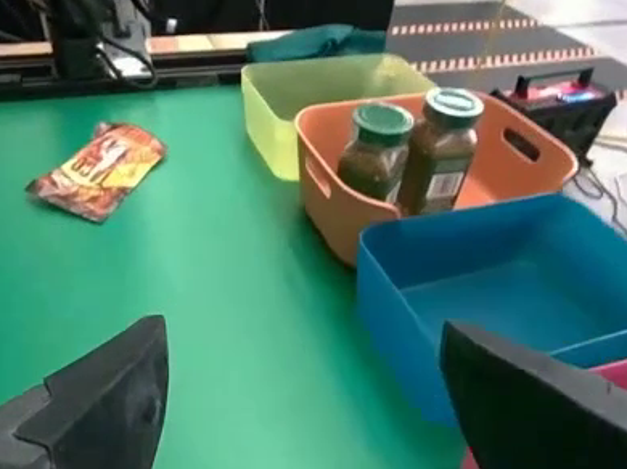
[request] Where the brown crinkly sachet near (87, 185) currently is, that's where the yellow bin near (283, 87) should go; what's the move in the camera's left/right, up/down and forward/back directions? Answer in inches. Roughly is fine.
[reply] left by 7 in; down by 5 in; back by 4 in
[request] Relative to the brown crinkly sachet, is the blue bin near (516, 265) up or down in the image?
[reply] down
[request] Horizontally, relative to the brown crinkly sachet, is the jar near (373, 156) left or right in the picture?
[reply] right
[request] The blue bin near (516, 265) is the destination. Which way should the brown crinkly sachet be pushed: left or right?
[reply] right
